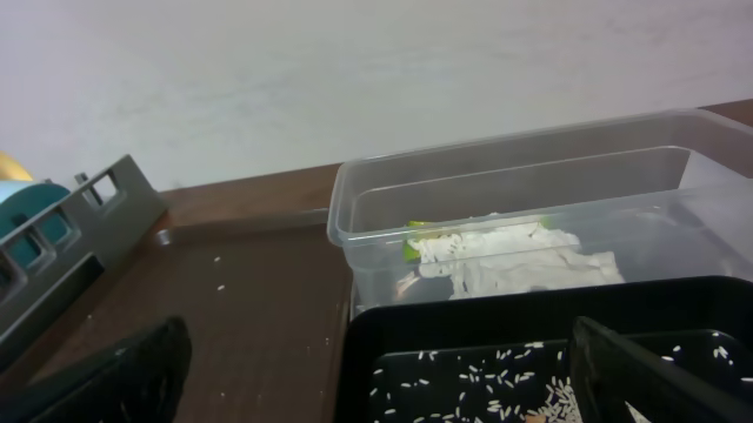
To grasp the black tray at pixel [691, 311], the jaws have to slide right.
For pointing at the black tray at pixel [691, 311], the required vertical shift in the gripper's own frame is down.
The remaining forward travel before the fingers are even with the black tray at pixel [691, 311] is 14 cm.
